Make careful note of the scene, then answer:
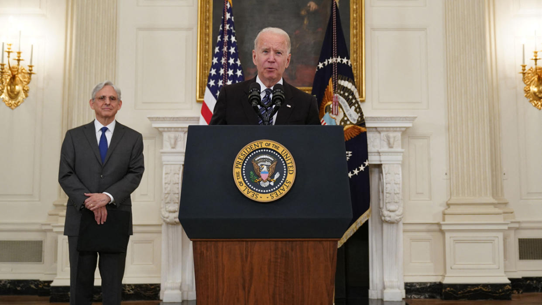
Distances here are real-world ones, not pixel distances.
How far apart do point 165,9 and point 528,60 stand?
455 cm

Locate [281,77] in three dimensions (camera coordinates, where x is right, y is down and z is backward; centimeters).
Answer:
(5, -37, -247)

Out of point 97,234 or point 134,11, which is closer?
point 97,234

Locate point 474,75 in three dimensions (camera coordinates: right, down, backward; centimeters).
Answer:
(246, -93, -609)

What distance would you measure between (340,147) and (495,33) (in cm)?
547

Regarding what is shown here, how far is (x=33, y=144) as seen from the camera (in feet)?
20.5

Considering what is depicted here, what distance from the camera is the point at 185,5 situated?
622cm

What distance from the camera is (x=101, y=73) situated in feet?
20.0

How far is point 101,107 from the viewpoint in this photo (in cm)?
329

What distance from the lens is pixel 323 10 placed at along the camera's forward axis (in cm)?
619

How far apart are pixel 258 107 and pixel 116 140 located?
1.51 meters

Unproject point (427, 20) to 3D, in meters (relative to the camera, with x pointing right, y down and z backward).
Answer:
(1.94, -1.63, -6.22)

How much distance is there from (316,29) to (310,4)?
0.32 meters

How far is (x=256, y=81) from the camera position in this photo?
251 centimetres

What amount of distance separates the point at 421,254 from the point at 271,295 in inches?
184

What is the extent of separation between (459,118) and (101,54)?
439 cm

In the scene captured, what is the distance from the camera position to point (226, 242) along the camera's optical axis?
5.63 feet

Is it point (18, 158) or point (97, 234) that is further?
point (18, 158)

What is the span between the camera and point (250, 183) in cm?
173

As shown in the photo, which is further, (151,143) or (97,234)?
(151,143)

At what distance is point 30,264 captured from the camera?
20.0ft
